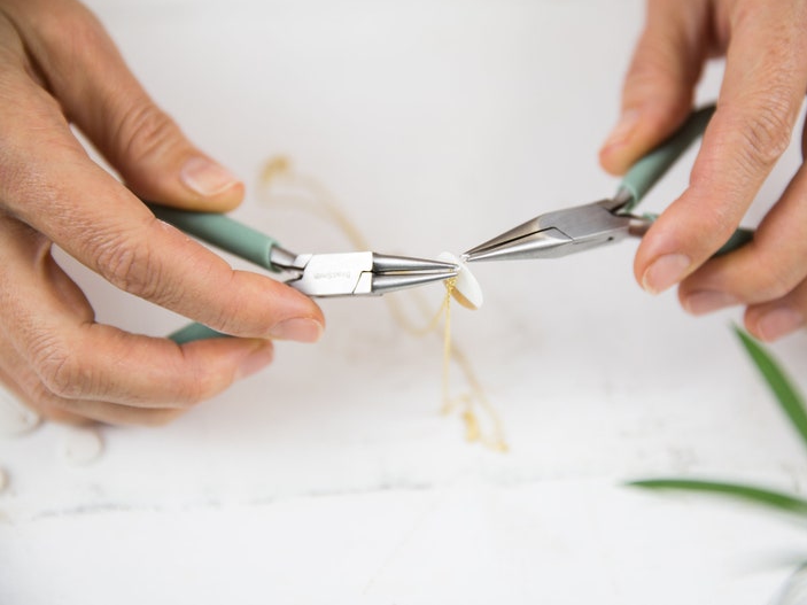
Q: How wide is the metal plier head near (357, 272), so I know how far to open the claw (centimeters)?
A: 1.2 centimeters
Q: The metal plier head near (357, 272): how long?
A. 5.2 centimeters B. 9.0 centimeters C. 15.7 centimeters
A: A
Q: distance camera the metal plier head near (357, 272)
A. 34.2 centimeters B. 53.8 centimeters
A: A
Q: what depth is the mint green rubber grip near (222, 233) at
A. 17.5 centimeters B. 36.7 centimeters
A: B
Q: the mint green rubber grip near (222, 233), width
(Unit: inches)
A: 0.4 inches
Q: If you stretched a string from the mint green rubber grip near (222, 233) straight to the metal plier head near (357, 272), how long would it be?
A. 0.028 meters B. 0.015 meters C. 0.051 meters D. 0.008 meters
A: C
